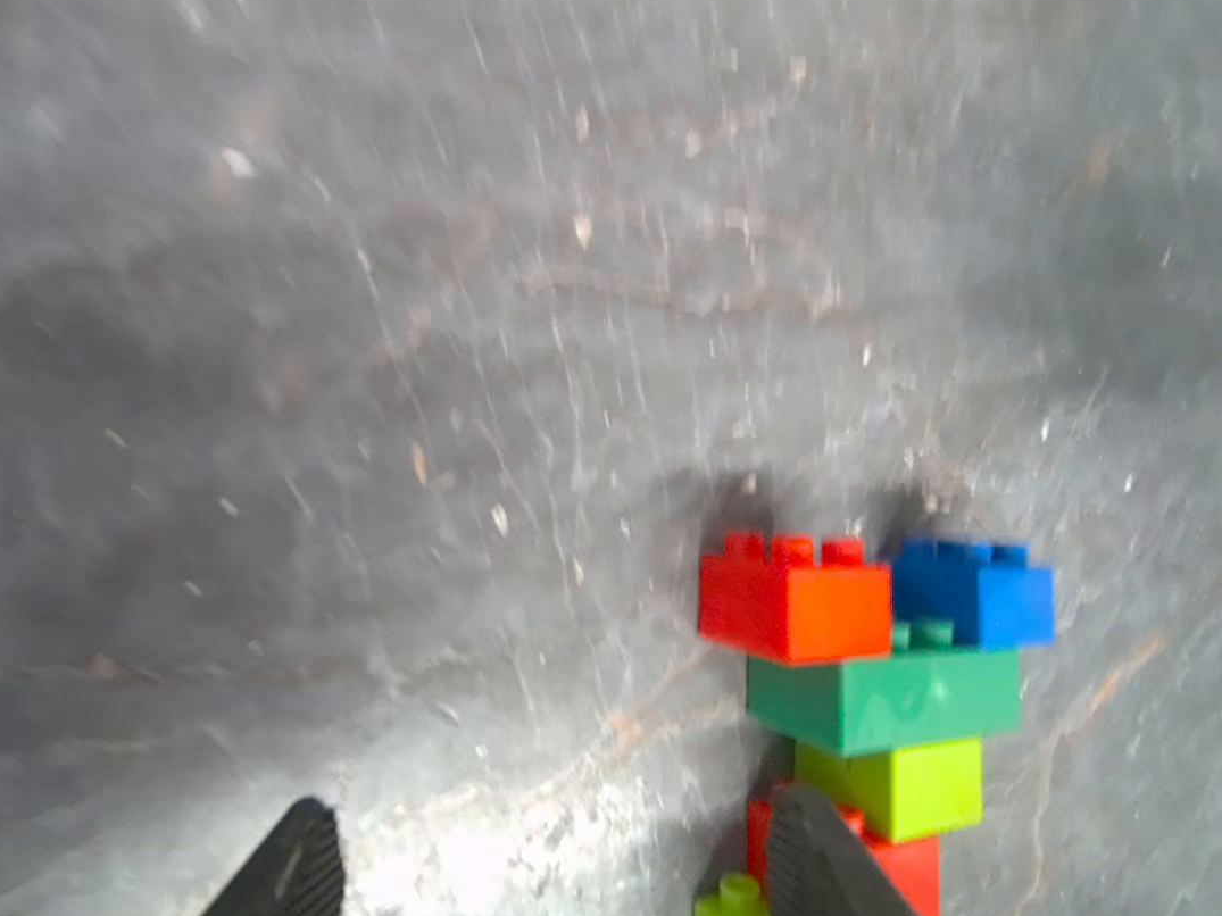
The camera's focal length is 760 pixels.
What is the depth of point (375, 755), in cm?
15.4
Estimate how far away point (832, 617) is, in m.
0.17
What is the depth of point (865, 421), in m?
0.22
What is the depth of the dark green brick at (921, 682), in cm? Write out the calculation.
Physical span: about 7.1 cm
Edges: (748, 709), (1020, 668)
Span in the image = sqrt((1020 - 748)^2 + (709 - 668)^2) = 275 px
Depth = focal length * physical span / span in the image = 760 * 7.1 / 275 = 19.6 cm
